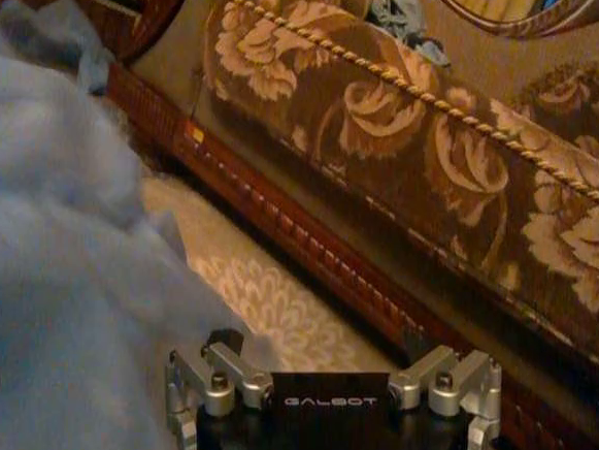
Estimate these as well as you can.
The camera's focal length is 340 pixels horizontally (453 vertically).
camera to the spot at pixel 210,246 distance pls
around 80 centimetres
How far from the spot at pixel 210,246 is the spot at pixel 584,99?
around 111 centimetres
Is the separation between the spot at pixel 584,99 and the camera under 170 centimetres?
yes
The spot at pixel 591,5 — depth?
around 122 centimetres
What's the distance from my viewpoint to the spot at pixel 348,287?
around 73 centimetres
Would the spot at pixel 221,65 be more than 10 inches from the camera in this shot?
yes
